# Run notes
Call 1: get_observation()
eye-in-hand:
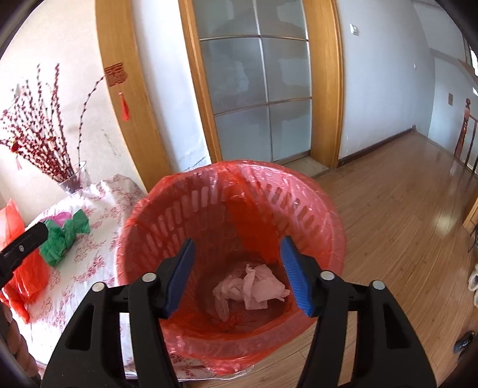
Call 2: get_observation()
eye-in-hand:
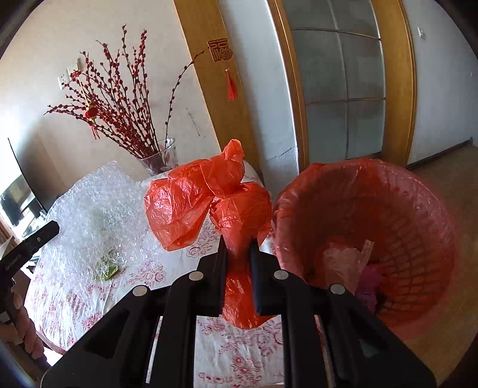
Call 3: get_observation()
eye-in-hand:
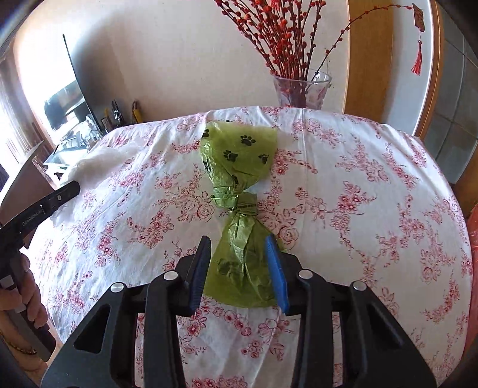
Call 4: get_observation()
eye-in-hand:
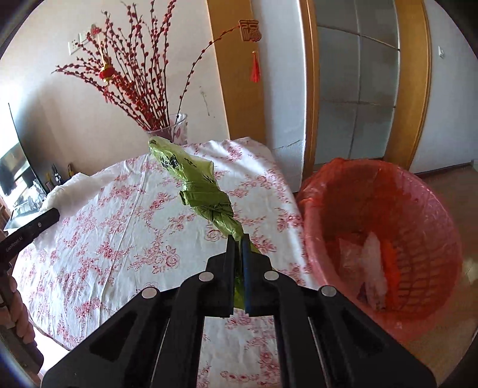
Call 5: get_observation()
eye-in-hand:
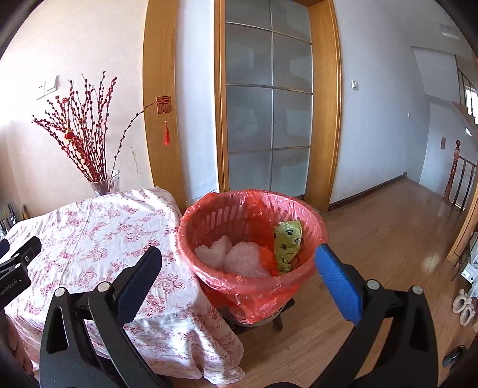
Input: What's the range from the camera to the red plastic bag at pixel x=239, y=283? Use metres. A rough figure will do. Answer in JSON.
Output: {"estimate_m": 0.22}
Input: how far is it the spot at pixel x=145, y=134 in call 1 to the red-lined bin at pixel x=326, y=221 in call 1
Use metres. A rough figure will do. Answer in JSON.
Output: {"estimate_m": 0.77}
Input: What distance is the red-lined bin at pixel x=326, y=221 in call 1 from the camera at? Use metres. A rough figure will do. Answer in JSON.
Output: {"estimate_m": 0.20}
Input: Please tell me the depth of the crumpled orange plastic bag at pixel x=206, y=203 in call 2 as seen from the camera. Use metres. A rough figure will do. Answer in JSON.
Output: {"estimate_m": 0.12}
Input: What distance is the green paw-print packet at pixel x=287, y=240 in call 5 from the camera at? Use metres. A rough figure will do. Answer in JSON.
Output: {"estimate_m": 0.42}
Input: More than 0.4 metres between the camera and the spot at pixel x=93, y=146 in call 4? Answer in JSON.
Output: {"estimate": true}
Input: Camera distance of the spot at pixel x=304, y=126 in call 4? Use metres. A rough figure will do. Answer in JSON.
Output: {"estimate_m": 0.79}
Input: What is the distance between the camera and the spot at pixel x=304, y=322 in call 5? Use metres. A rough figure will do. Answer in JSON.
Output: {"estimate_m": 0.72}
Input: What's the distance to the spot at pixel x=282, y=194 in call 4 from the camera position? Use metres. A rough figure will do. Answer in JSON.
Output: {"estimate_m": 0.25}
